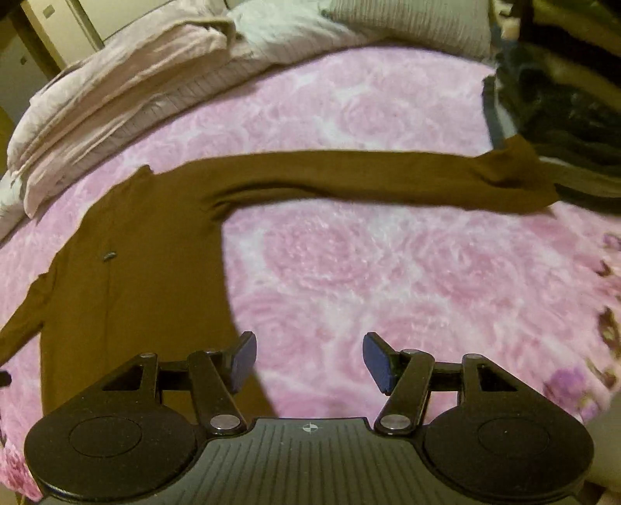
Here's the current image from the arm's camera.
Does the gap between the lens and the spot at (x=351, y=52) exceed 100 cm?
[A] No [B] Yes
A

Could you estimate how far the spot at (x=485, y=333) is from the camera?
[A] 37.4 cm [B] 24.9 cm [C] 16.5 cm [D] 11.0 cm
B

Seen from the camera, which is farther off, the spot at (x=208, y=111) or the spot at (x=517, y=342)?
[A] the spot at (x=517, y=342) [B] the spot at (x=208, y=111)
B

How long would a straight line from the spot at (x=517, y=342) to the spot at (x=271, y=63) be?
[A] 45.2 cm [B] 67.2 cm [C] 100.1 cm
B

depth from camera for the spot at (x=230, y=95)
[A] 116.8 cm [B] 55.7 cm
B

